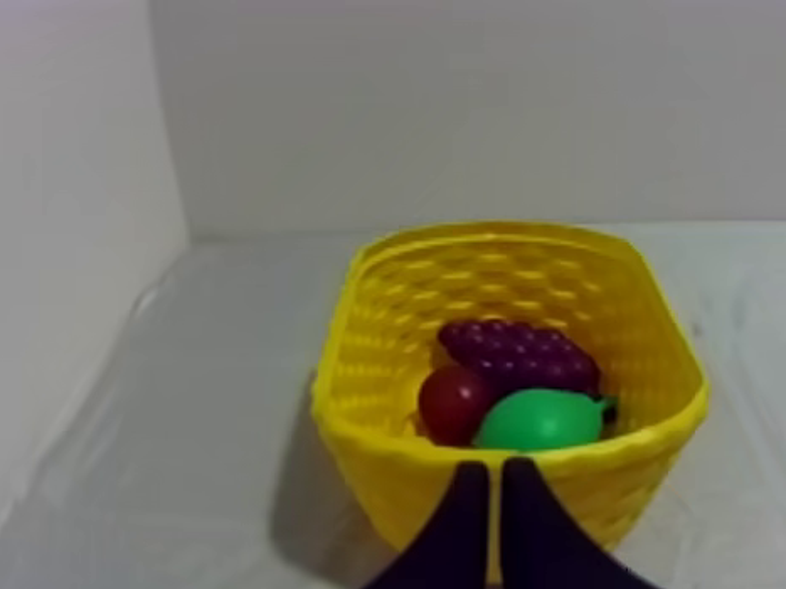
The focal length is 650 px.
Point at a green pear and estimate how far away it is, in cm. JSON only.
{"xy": [542, 419], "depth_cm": 34.9}
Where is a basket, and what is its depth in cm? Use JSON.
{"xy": [403, 488], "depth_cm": 26.7}
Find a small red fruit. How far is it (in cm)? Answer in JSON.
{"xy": [453, 401], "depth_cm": 38.5}
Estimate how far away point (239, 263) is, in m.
0.660
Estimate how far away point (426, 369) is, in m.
0.452
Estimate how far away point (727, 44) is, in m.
0.594
